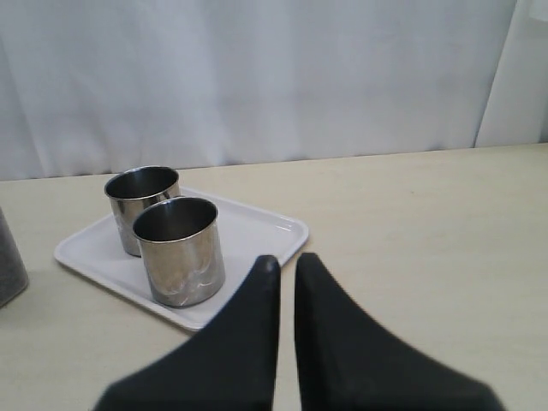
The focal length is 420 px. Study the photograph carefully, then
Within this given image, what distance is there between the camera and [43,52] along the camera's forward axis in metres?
0.625

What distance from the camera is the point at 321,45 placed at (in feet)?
2.027

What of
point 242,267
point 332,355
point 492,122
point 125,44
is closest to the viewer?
point 332,355

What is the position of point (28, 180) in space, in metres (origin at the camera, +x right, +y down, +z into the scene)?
(-0.416, -0.014, 0.725)

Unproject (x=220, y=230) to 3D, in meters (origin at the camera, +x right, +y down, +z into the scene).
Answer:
(-0.067, 0.054, 0.536)

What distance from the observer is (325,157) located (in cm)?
71.2

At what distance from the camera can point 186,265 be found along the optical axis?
15.42 inches

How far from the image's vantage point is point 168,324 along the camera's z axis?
1.317 feet

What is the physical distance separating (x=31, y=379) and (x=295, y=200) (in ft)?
1.188

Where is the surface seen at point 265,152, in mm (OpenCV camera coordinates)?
(-14, -60, 707)

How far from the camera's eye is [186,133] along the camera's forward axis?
2.258 feet

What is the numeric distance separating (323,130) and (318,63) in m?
0.108

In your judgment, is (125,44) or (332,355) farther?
(125,44)

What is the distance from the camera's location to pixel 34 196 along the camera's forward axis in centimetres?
66.5

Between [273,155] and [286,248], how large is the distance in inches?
9.99

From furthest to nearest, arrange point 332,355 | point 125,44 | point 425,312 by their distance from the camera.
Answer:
point 125,44, point 425,312, point 332,355

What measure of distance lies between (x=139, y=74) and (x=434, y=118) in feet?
1.519

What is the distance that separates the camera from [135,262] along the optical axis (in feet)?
1.608

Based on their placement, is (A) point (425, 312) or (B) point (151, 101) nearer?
(A) point (425, 312)

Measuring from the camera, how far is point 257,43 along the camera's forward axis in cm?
61.6

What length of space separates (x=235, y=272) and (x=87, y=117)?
1.282ft

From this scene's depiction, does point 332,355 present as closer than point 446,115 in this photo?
Yes

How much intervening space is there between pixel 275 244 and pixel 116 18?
39.3 cm
